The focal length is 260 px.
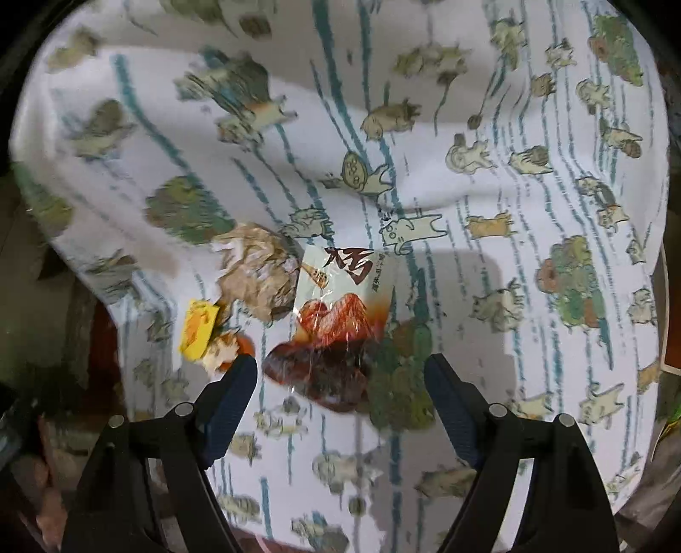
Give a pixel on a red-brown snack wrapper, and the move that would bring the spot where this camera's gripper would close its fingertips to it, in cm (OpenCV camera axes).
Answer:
(336, 323), offset (-0.4, -1.1, 4.8)

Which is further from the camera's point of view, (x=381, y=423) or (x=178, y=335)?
(x=178, y=335)

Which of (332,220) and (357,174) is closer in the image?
(357,174)

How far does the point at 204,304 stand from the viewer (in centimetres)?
22.1

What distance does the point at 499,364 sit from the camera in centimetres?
14.3

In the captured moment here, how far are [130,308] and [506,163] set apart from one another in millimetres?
427

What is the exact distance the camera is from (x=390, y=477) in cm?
13.8

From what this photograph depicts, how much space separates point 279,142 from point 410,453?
7.82 inches

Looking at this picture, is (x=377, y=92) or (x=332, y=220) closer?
(x=377, y=92)

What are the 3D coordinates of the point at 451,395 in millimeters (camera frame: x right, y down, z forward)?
(39, 38, 80)

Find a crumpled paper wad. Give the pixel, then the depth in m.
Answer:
(255, 274), 0.162 m

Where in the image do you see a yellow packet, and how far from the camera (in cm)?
(198, 324), 21.1 cm

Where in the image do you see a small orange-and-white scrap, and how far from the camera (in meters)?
[227, 348], 0.188 meters

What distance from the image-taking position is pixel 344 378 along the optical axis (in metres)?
0.168

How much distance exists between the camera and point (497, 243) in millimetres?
169

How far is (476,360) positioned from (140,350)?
348 millimetres

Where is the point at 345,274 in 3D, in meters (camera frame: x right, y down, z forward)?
(0.004, -0.009, 0.183)

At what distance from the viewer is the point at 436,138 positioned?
0.514 feet

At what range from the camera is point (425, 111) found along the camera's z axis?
13.7 cm

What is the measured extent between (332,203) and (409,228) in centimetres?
6.2

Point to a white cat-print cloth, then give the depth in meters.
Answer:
(489, 204), 0.175 meters

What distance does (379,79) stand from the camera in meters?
0.106
